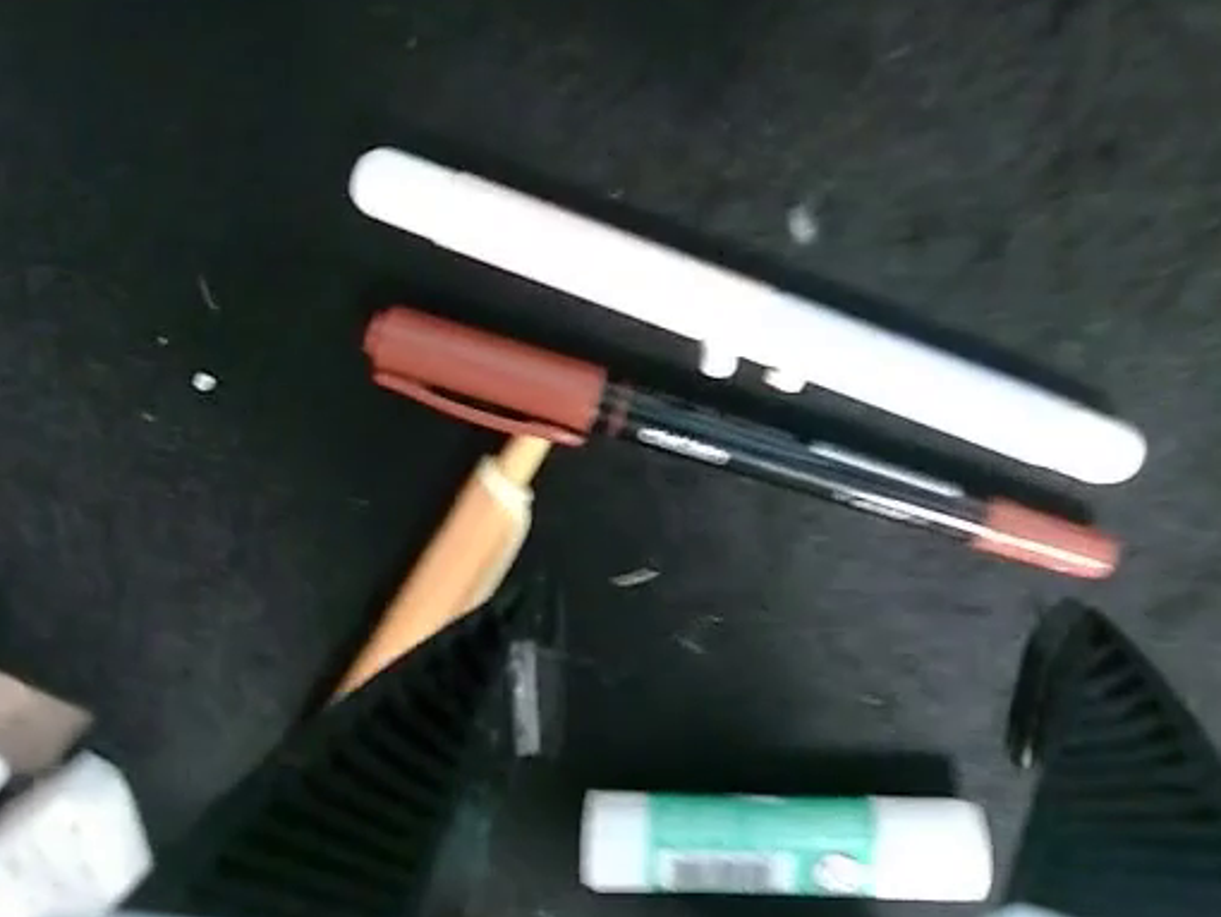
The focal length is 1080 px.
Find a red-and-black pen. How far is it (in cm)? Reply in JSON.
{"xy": [489, 379], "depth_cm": 19.2}
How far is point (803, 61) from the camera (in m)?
0.179
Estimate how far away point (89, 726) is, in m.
0.231
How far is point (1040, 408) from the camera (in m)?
0.196
